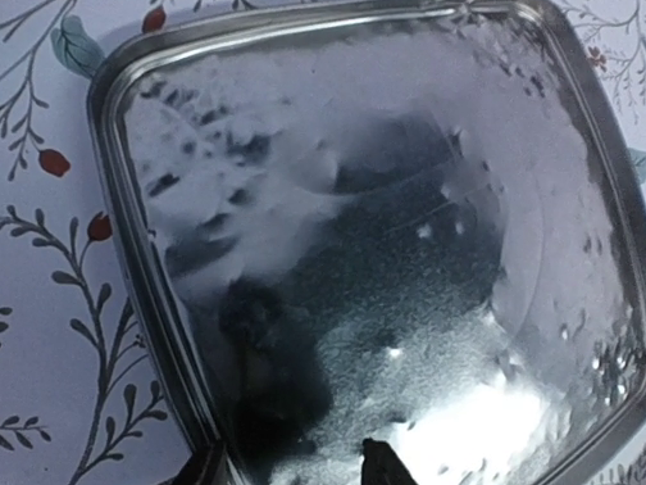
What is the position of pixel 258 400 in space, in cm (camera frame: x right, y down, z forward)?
(-1.7, 4.2, 10.9)

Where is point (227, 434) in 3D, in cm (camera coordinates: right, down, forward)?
(-2.5, 5.1, 10.6)

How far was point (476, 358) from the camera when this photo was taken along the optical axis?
12.8cm

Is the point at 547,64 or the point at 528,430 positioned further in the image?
the point at 547,64

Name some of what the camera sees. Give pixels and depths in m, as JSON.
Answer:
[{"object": "metal lid", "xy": [401, 257], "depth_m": 0.125}]

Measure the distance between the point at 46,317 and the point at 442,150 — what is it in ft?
0.413

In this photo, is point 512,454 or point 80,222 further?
point 512,454

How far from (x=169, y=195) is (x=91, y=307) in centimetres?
3.6

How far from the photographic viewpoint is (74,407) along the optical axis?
96 millimetres

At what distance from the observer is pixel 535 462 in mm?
133

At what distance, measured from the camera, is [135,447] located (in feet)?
0.325

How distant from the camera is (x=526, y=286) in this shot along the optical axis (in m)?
0.137

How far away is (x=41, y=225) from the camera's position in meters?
0.099

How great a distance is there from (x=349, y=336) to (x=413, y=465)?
0.046 m

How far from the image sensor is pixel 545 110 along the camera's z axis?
15.2 centimetres

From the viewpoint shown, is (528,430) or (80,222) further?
(528,430)

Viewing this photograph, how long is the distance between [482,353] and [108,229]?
116 millimetres

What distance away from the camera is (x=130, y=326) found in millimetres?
103
